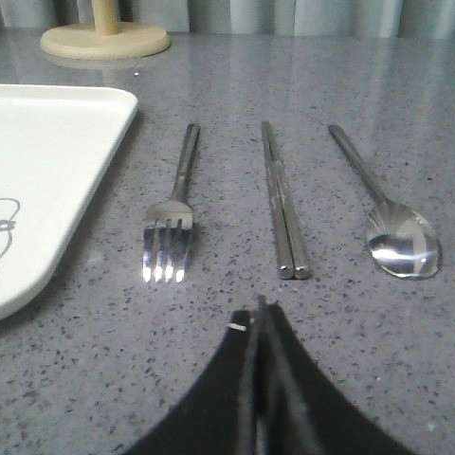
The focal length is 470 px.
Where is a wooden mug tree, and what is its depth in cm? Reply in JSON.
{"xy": [109, 38], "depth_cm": 55.0}
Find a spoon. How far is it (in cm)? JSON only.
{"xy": [402, 241], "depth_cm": 24.6}
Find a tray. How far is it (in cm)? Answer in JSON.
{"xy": [33, 147], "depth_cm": 32.2}
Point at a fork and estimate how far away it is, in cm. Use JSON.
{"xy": [169, 223], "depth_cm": 23.1}
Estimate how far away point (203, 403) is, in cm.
7.4
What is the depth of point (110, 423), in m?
0.16
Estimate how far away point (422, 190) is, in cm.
29.3
